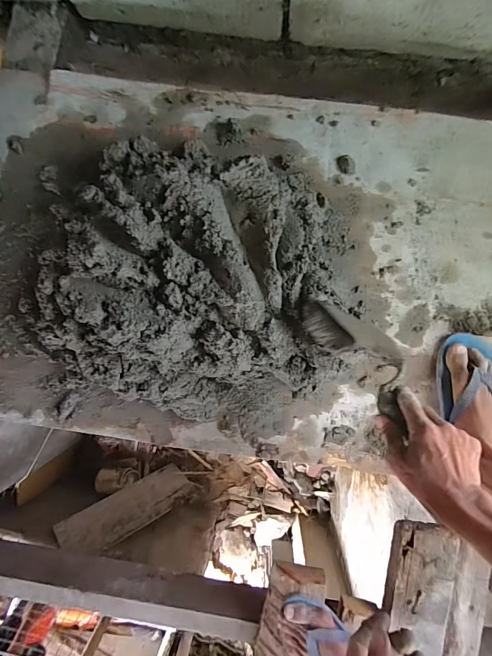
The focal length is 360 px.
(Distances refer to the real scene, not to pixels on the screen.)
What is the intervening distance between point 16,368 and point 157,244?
0.342m

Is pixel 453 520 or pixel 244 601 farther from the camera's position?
pixel 244 601

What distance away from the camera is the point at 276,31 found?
0.672 m

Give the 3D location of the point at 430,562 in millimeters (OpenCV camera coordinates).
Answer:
(317, 403, 616)

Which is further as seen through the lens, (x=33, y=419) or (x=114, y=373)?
(x=33, y=419)

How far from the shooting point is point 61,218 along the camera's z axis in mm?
603

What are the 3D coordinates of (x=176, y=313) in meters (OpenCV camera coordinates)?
(-0.105, -0.022, 0.542)

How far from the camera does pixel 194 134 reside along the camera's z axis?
627 millimetres

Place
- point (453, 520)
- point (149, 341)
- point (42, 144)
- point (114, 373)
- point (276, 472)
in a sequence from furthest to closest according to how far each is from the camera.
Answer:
1. point (276, 472)
2. point (42, 144)
3. point (114, 373)
4. point (149, 341)
5. point (453, 520)

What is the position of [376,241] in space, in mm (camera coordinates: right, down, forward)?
(215, -144, 595)

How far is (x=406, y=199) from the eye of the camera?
59.8 centimetres

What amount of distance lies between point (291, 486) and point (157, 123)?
2.432 meters

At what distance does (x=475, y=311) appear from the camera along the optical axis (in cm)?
58.7

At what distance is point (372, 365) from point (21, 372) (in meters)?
0.607

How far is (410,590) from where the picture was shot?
62.8 centimetres

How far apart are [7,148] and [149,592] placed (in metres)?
0.929

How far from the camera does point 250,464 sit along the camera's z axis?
2617 millimetres

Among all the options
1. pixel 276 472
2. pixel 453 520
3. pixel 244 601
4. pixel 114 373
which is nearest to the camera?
pixel 453 520

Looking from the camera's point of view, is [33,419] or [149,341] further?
[33,419]

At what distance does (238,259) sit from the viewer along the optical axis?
542 millimetres

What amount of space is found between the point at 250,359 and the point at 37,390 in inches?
15.45

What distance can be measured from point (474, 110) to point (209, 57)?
0.583m

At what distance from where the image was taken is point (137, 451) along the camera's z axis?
2.626 metres
